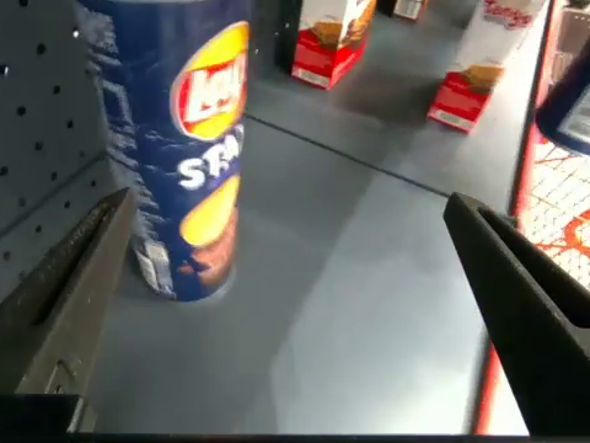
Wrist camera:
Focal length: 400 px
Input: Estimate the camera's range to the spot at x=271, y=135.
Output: 38.7 cm.
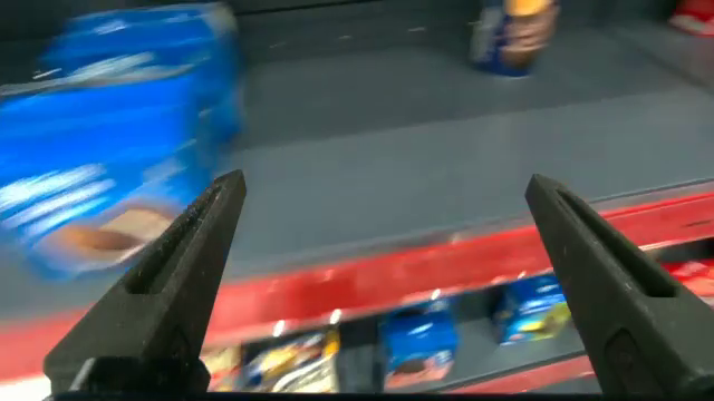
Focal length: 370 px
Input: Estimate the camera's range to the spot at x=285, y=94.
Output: 38.1 cm.
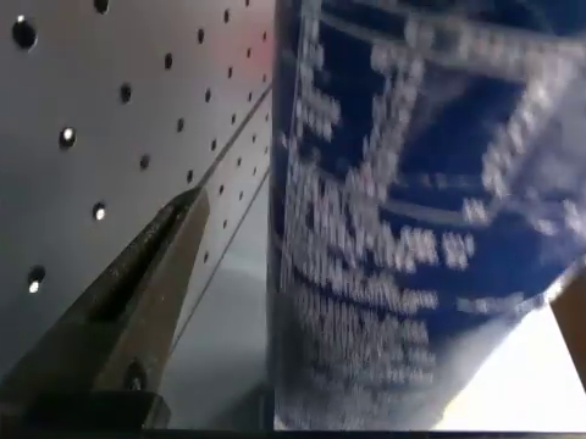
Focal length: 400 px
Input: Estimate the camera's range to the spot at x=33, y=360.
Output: 7.4 cm.
